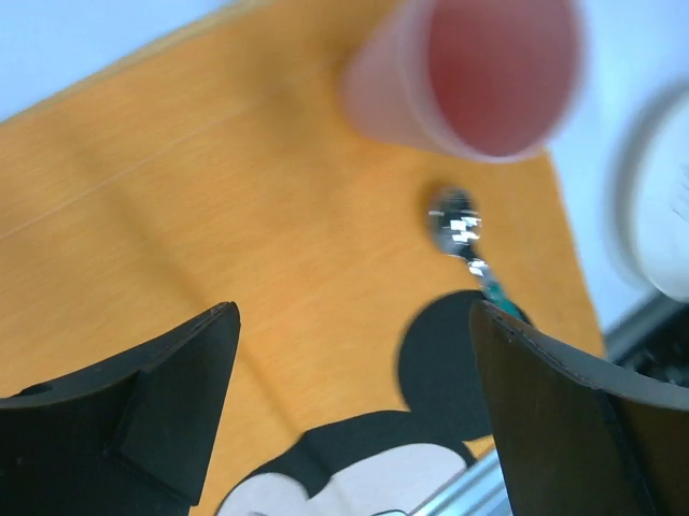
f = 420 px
> How much distance separates the camera from the cup at x=474, y=70? In m, please. Reply in plain English.
By my estimate, the cup at x=474, y=70 is 0.238 metres from the camera.
> Estimate how far the surface at x=10, y=167 lies from the cup at x=474, y=70 in the physical scene. In m, please. Reply in plain English.
The cup at x=474, y=70 and the surface at x=10, y=167 are 0.262 metres apart.
> Tell me the distance from the camera to the surface at x=135, y=458. In m, please. Reply in plain English.
The camera is separated from the surface at x=135, y=458 by 0.081 metres.
